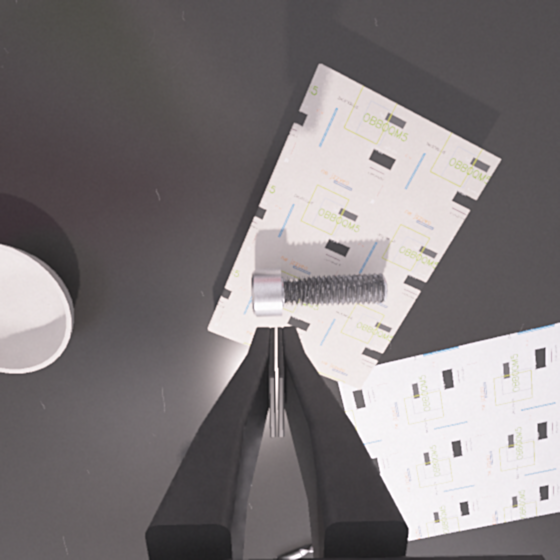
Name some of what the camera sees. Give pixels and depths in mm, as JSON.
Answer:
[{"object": "bowl", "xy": [31, 312], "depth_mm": 247}, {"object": "book", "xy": [354, 218], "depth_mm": 205}, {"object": "bolt", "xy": [312, 290], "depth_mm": 197}]

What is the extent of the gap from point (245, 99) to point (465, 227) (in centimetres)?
17.8

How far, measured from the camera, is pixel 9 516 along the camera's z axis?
315 mm

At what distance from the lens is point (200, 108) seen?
0.210 meters

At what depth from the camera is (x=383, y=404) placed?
0.279 metres

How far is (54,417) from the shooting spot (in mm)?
281

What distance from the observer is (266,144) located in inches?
8.54

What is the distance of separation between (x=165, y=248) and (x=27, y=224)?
99 mm

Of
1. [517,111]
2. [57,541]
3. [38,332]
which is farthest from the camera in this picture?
[57,541]

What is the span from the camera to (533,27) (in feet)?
0.650

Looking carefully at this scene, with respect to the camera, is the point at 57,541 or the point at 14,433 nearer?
the point at 14,433

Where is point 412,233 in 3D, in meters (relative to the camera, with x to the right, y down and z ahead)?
(0.086, -0.030, 0.208)

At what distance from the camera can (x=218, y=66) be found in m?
0.203

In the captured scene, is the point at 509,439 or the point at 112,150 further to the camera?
the point at 509,439

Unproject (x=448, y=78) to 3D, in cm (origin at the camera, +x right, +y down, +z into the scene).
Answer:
(10.8, -12.9, 20.6)

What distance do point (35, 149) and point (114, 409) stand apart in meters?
0.210

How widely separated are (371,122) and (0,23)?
23.2cm

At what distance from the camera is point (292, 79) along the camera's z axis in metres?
0.206
